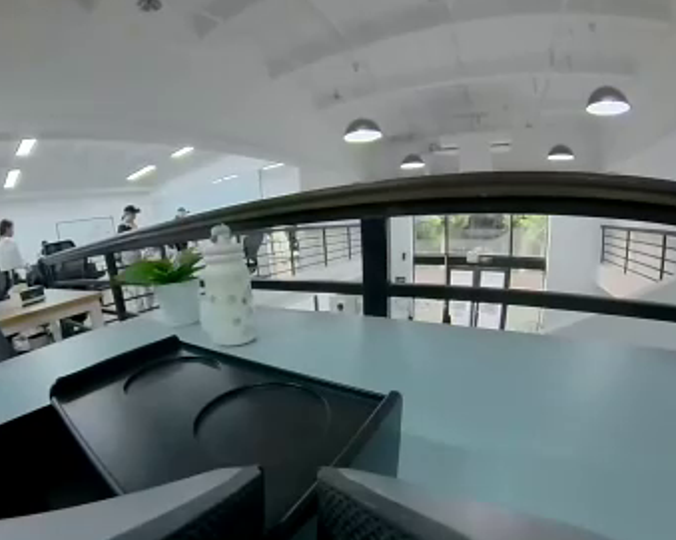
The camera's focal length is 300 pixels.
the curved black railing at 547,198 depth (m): 0.54
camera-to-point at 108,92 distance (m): 2.59
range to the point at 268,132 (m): 4.82
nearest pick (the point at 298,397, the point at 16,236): point at 298,397
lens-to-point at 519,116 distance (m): 5.56
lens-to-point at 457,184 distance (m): 0.61
